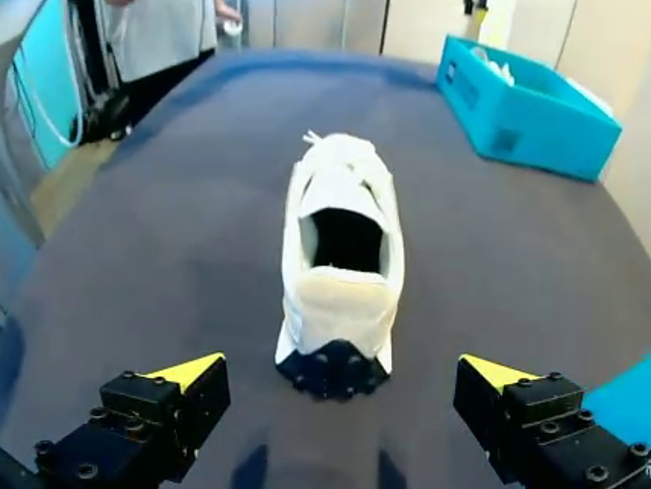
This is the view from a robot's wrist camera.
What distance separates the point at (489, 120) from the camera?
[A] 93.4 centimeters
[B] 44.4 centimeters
B
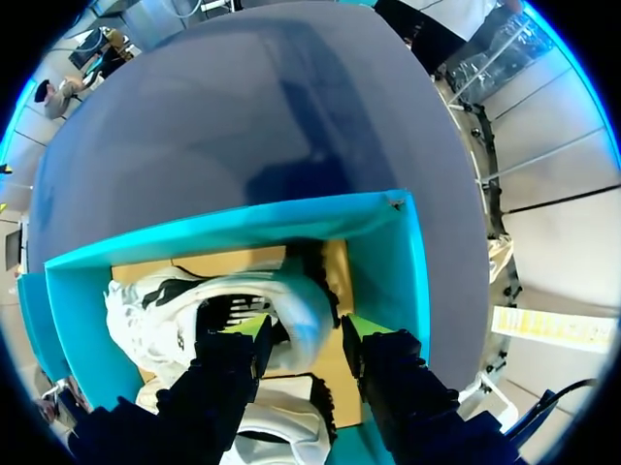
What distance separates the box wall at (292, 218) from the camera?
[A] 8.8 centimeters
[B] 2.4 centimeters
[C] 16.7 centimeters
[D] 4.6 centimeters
A
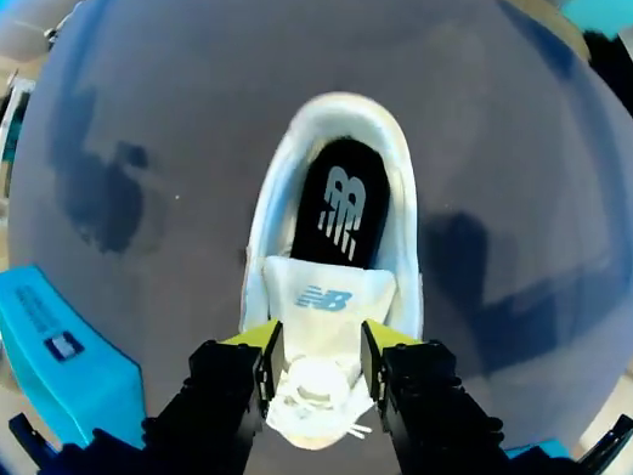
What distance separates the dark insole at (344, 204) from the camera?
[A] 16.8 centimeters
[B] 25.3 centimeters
A
